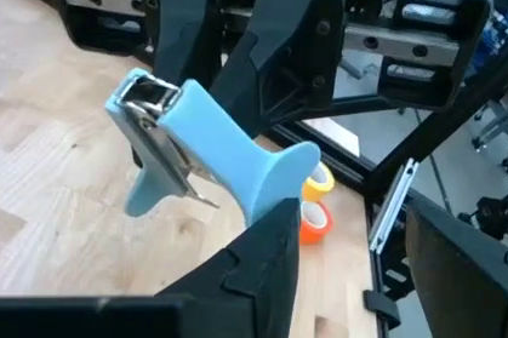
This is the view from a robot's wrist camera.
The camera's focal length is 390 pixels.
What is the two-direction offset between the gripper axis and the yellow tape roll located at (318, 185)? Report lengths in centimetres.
You'd move 0.4 cm to the left and 16.8 cm down.
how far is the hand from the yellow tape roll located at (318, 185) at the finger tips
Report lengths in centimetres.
Looks like 39.7 cm.
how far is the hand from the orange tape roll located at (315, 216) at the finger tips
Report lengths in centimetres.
Looks like 39.8 cm.
